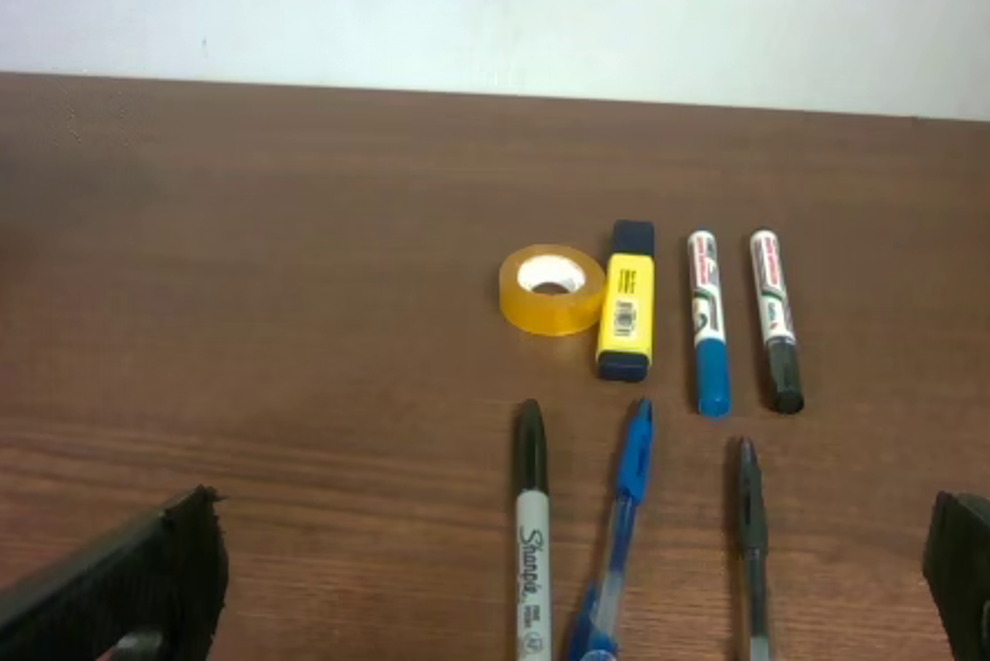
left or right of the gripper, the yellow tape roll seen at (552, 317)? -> left
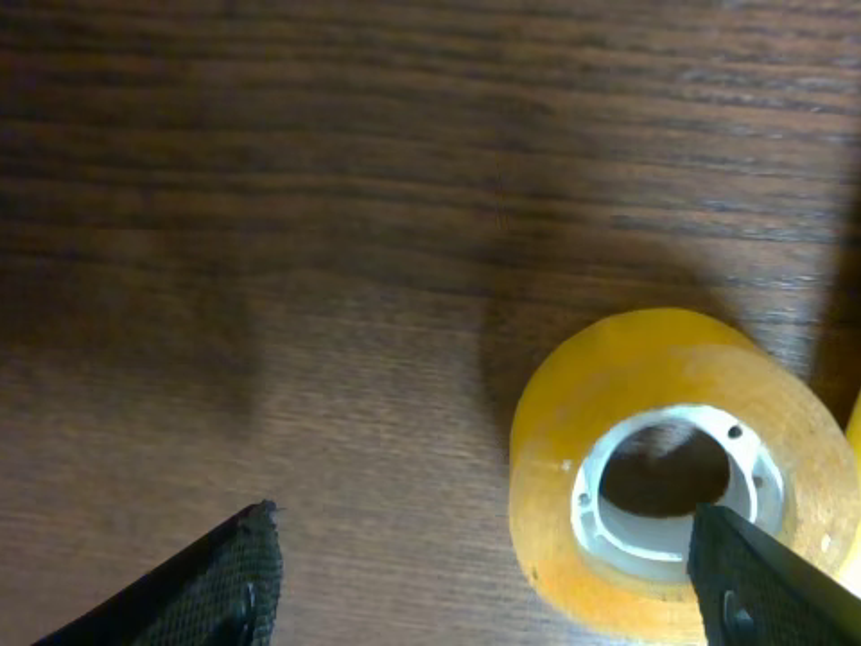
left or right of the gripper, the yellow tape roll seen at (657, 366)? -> right
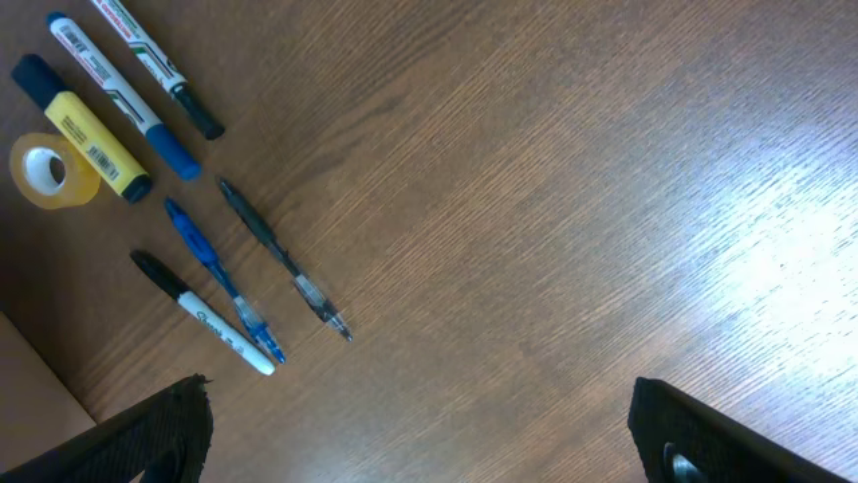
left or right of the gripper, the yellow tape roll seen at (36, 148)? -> left
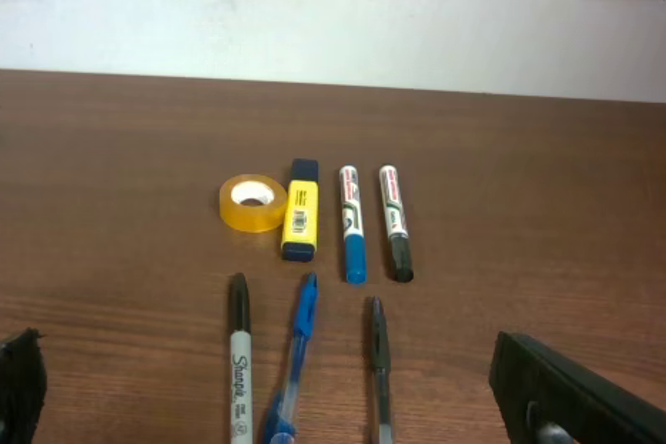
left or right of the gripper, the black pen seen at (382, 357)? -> right
